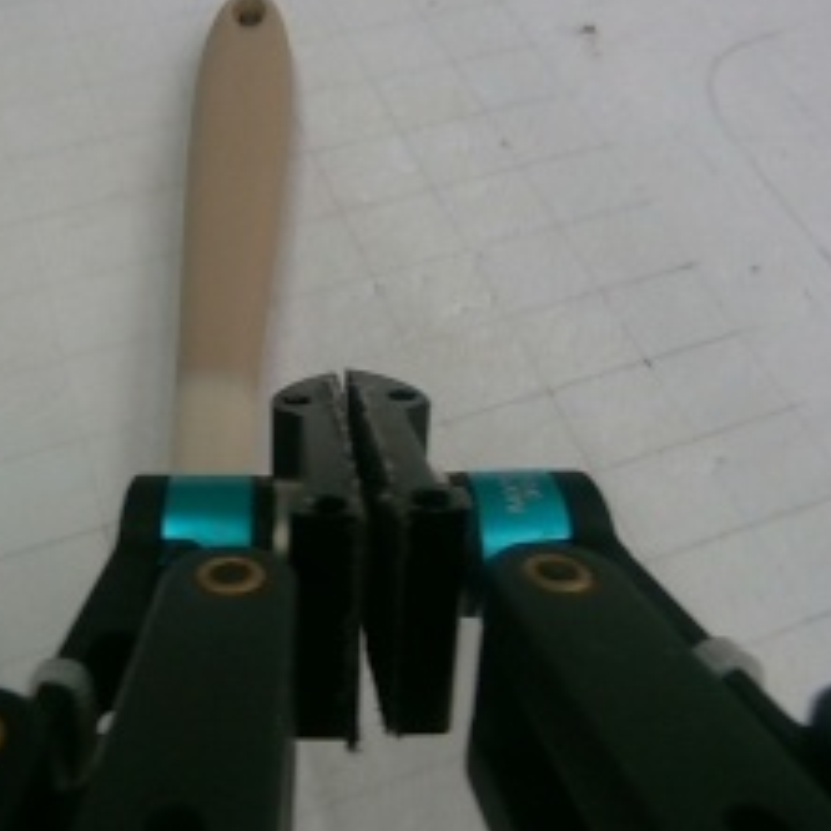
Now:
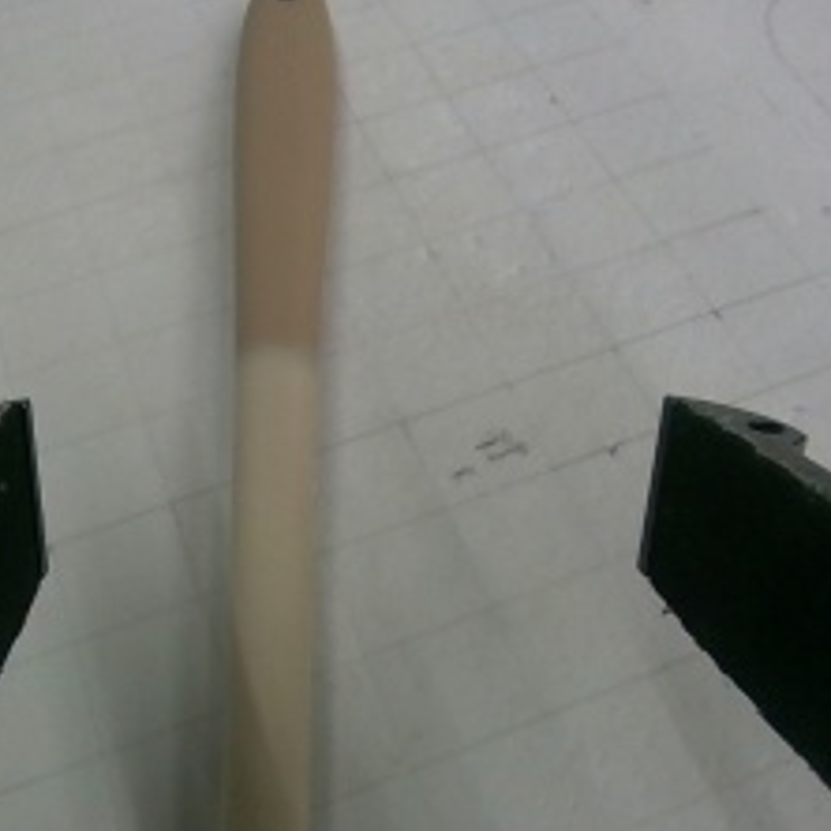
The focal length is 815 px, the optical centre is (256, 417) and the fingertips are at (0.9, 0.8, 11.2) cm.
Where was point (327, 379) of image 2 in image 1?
[266, 409]
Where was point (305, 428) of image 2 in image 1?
[240, 458]
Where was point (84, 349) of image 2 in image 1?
[25, 366]
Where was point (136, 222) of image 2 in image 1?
[85, 239]
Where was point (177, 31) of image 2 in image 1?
[139, 49]
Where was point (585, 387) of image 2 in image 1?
[520, 428]
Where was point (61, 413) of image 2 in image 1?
out of view
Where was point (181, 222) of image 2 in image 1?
[131, 241]
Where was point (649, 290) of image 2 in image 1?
[585, 336]
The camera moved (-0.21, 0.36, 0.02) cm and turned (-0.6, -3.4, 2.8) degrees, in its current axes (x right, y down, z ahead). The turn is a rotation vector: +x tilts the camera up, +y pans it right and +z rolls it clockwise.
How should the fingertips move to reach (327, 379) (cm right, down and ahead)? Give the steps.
Match in image 1: (266, 409)
Lens distortion: small, but the shift is too small to rely on once the turn is undone
Estimated depth ≈ 16.0 cm
Right of the camera = (x − centre x) × depth ÷ focal length = (327 − 256) × 16.0 ÷ 815 = 1.4 cm
Down from the camera = (y − centre y) × depth ÷ focal length = (379 − 417) × 16.0 ÷ 815 = -0.7 cm
From the fingertips = (right, down, depth) − fingertips = (1.4, -0.7, 16.0) − (0.9, 0.8, 11.2) = (0.5, -1.5, 4.8) cm
Between the fingers? no
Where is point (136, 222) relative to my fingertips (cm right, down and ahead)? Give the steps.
Match in image 1: (85, 239)
Lens distortion: small
With the camera's turn undone = (85, 239) rotated by (0.6, 3.4, -2.8) degrees = (126, 239)
Shift in y = 239 − 222 = 17 px
Pixels from centre = 239 − 417 = -178 px
Depth = (focal length × move down − pixels from centre × move ahead) ÷ shift = (815 × 0.36 − (-178) × 0.02) ÷ 17 = (293.4 − (-3.56)) ÷ 17 = 296.96 ÷ 17 = 17.5 cm
Right of the camera = (x − centre x) × depth ÷ focal length = (136 − 256) × 17.5 ÷ 815 = -2.6 cm
Down from the camera = (y − centre y) × depth ÷ focal length = (222 − 417) × 17.5 ÷ 815 = -4.2 cm
From the fingertips = (right, down, depth) − fingertips = (-2.6, -4.2, 17.5) − (0.9, 0.8, 11.2) = (-3.5, -5.0, 6.3) cm
Between the fingers? no
